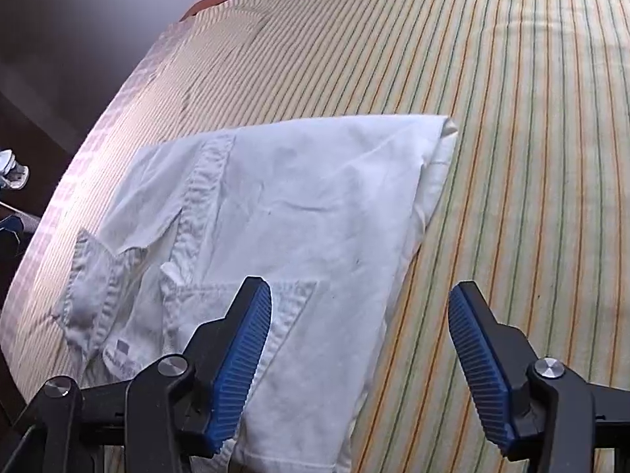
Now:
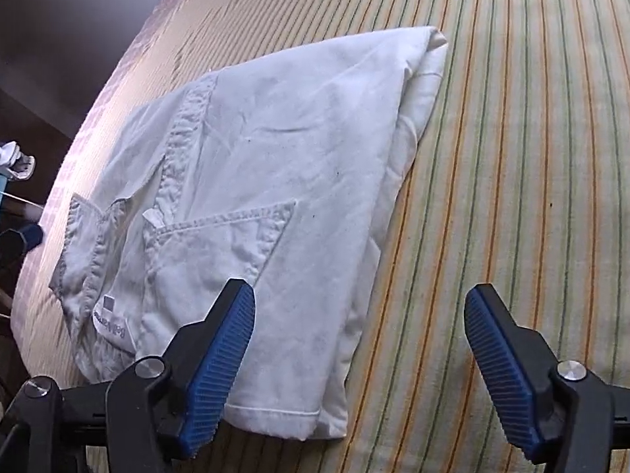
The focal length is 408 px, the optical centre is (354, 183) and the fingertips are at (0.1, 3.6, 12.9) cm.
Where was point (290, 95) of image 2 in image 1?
[310, 172]
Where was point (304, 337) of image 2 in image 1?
[325, 403]
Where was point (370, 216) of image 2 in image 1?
[385, 303]
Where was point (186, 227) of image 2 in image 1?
[208, 289]
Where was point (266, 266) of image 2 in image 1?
[288, 337]
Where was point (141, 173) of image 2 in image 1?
[154, 220]
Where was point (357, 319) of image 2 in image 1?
[365, 384]
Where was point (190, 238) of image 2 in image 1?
[212, 300]
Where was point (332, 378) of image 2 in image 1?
[346, 437]
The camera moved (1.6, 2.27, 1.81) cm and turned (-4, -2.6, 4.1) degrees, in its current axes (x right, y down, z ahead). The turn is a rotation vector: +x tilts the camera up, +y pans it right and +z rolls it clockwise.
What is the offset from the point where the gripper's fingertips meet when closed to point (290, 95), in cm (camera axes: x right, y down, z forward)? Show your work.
In image 1: (310, 172)
Lens distortion: small
Corrected for the turn = (310, 172) rotated by (4, 2.6, -4.1) degrees = (327, 146)
Disparity in y = 146 − 95 = 51 px
Pixels from centre = 146 − 183 = -37 px
Depth = (focal length × move down − pixels from centre × move ahead) ÷ disparity = (408 × 2.27 − (-37) × 1.81) ÷ 51 = (926.16 − (-66.97)) ÷ 51 = 993.13 ÷ 51 = 19.5 cm
Right of the camera = (x − centre x) × depth ÷ focal length = (290 − 354) × 19.5 ÷ 408 = -3.1 cm
Down from the camera = (y − centre y) × depth ÷ focal length = (95 − 183) × 19.5 ÷ 408 = -4.2 cm
From the fingertips = (right, down, depth) − fingertips = (-3.1, -4.2, 19.5) − (0.1, 3.6, 12.9) = (-3.2, -7.8, 6.6) cm
If I closed now, would that point be between the fingertips? no
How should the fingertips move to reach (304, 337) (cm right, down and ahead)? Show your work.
In image 1: (325, 403)
Lens distortion: noticeable, but triangulation still works here
Corrected for the turn = (325, 403) rotated by (4, 2.6, -4.1) degrees = (358, 368)
Disparity in x = 358 − 304 = 54 px
Pixels from centre = 358 − 354 = 4 px
Depth = (focal length × move right − pixels from centre × move ahead) ÷ disparity = (408 × 1.6 − 4 × 1.81) ÷ 54 = (652.8 − 7.24) ÷ 54 = 645.56 ÷ 54 = 12.0 cm
Right of the camera ≈ -1.5 cm
Down from the camera ≈ 4.8 cm
From the fingertips = (right, down, depth) − fingertips = (-1.5, 4.8, 12.0) − (0.1, 3.6, 12.9) = (-1.6, 1.2, -0.9) cm
If I closed now, would that point be between the fingertips? yes
